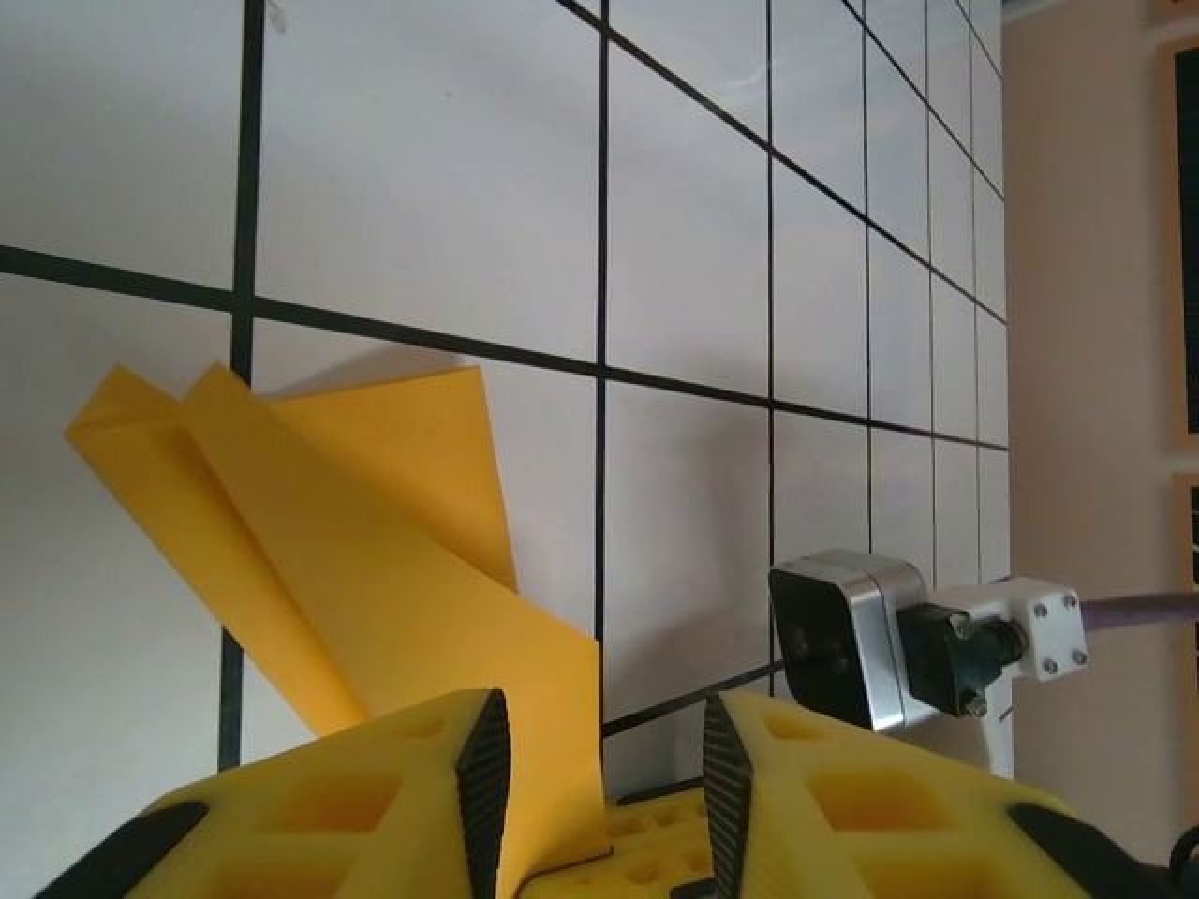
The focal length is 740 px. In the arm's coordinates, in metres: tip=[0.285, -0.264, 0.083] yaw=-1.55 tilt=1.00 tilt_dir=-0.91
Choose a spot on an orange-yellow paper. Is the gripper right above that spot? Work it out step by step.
Orange-yellow paper: at (409, 626)
Spot straight below the gripper: (305, 651)
Gap right in the image: about 0.022 m
Gap up in the image: about 0.003 m
Image right, in the arm's axes = (cos(yaw), sin(yaw)) = (cos(-1.55), sin(-1.55)) = (0.021, -1.000)
Image up, in the arm's axes = (-sin(yaw), cos(yaw)) = (1.000, 0.021)
Move = gap right * image right + gap up * image up = 0.022 * (0.021, -1.000) + 0.003 * (1.000, 0.021) = (0.003, -0.022) m
New position = tip + move = (0.285, -0.264) + (0.003, -0.022) = (0.288, -0.286) m
Distance to move = sqrt(0.003^2 + (-0.022)^2) = 0.022 m
Lined up (within 0.02 m)? 0.022 >= 0.02, so no
